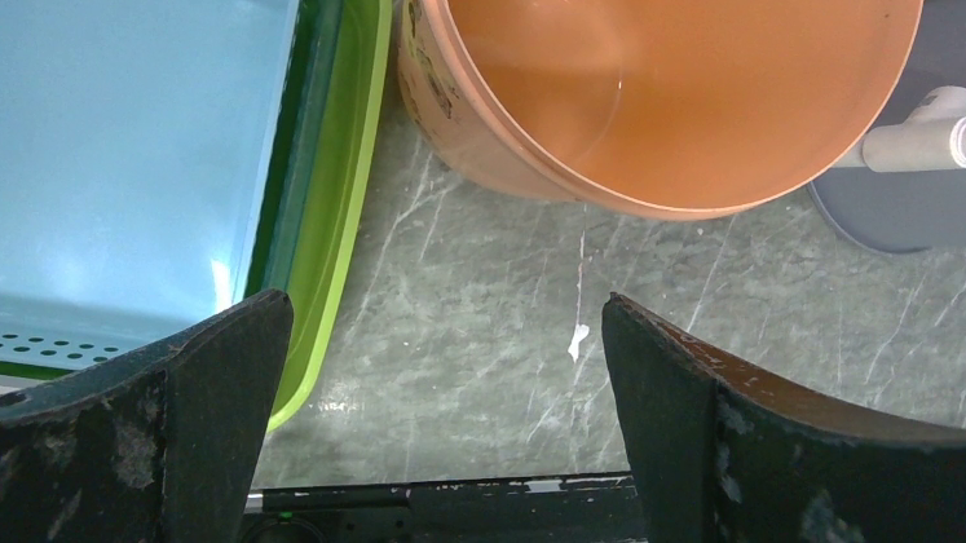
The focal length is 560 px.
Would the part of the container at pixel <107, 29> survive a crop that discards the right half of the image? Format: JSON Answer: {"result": "yes"}
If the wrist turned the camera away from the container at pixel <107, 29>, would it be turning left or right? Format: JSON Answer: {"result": "right"}
